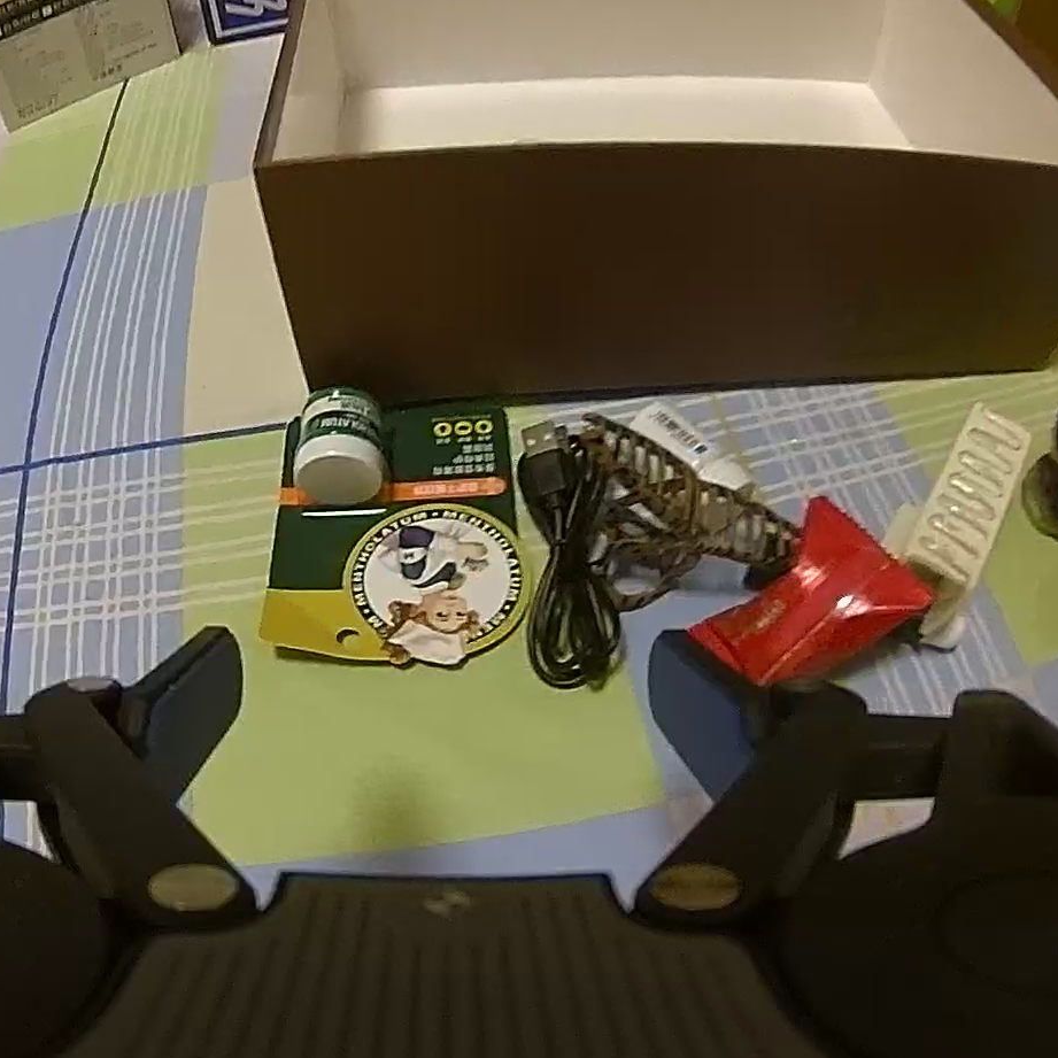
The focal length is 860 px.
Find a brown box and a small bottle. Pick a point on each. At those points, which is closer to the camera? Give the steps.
Brown box: at (563, 147), depth ≈ 24.3 cm
Small bottle: at (339, 464), depth ≈ 30.0 cm
Comparison: 24.3 < 30.0
Answer: brown box
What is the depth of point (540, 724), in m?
0.26
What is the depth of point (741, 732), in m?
0.10
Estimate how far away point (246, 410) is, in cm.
34.5
